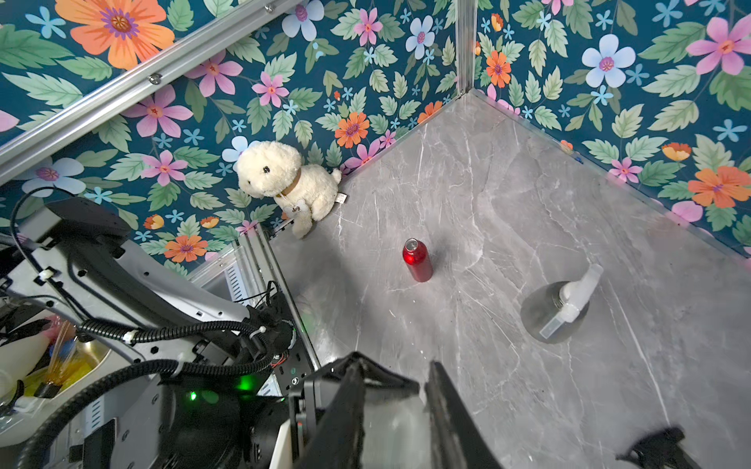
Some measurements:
[request] If the wrist rolled 180 degrees so the camera is upside down, would the whitish spray nozzle show up to the right or left of the red bottle at (x=415, y=256)?
[reply] Left
[request] If the gripper must move toward the whitish spray nozzle, should it shift right or left in this view?
[reply] Right
[request] Relative to the red bottle at (x=415, y=256), does the whitish spray nozzle belong to the background or the foreground of the shot?
[reply] The foreground
[request] First claim: the whitish spray nozzle is closer to the camera than the red bottle at (x=415, y=256). Second claim: the red bottle at (x=415, y=256) is closer to the camera than the whitish spray nozzle. Which should be rejected, the second claim or the first claim?
[reply] The second claim
